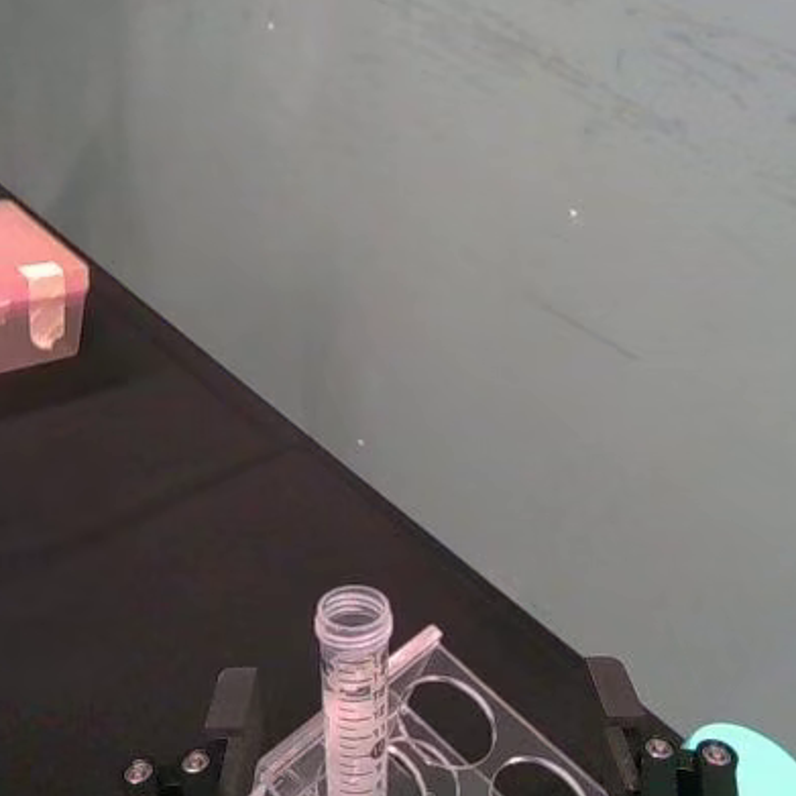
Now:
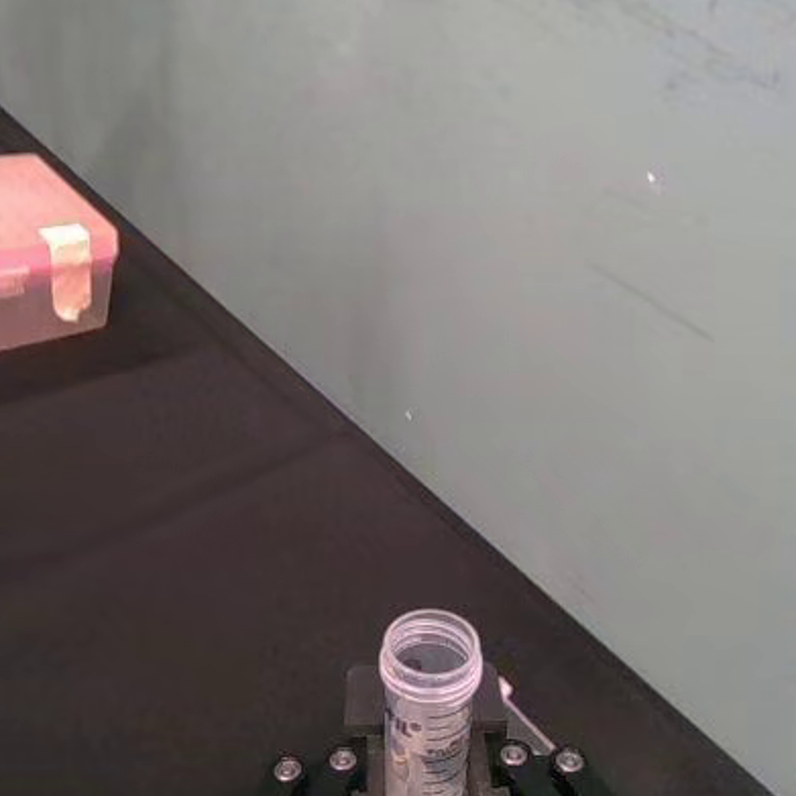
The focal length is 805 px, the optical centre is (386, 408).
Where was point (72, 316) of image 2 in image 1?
[47, 345]
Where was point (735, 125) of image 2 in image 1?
[644, 165]
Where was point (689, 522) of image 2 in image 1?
[623, 529]
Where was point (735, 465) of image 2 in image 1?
[662, 473]
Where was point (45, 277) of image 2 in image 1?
[24, 310]
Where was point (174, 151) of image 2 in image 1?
[128, 197]
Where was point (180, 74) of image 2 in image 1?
[133, 124]
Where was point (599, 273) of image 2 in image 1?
[531, 301]
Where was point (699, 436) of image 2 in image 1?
[628, 448]
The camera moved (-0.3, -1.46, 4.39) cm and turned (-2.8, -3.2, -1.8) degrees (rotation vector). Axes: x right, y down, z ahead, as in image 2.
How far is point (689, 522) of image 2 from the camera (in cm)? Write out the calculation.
In image 1: (623, 529)
Lens distortion: small
Without the rotation = (623, 529) rotated by (2.8, 3.2, 1.8) degrees = (668, 499)
Shift in y = 499 - 522 = -23 px
Pixels from centre = 499 - 408 = 91 px
Depth = (focal length × move down - pixels from centre × move ahead) / shift = (805 × (-1.46) - 91 × 4.39) / (-23) = (-1175.3 - 399.49) / (-23) = -1574.79 / (-23) = 68.5 cm
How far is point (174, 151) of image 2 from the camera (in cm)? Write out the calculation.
In image 1: (128, 197)
Lens distortion: small
Without the rotation = (128, 197) rotated by (2.8, 3.2, 1.8) degrees = (181, 151)
Shift in x = 181 - 174 = 7 px, too small to triangulate
Estimated depth ≈ 101.6 cm
